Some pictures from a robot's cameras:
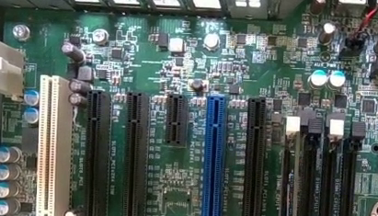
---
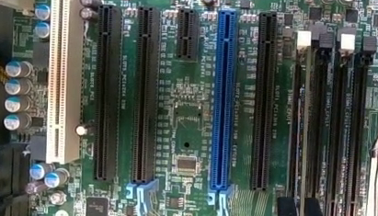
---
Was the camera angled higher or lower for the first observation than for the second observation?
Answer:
higher
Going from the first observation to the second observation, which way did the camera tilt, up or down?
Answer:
down
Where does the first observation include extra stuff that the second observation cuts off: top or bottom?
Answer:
top
